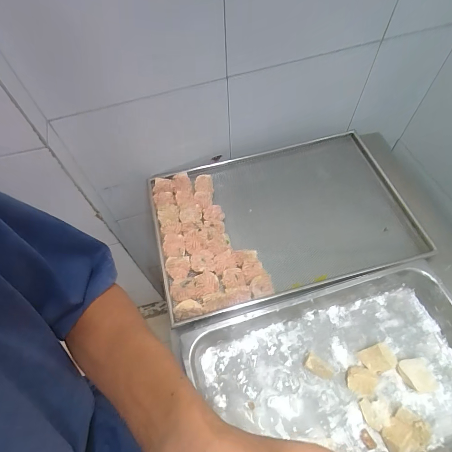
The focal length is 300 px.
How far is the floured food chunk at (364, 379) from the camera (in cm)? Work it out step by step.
Endpoints: (346, 380), (378, 380)
Actual size ≈ 5.8 cm
Size in pixels = 378 − 346 = 32 px
Depth = focal length × actual size ÷ size in pixels = 300 × 5.8 ÷ 32 = 54.4 cm
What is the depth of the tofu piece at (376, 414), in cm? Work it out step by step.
Endpoints: (378, 398), (378, 431)
Actual size ≈ 5.7 cm
Size in pixels = 431 − 398 = 33 px
Depth = focal length × actual size ÷ size in pixels = 300 × 5.7 ÷ 33 = 51.8 cm
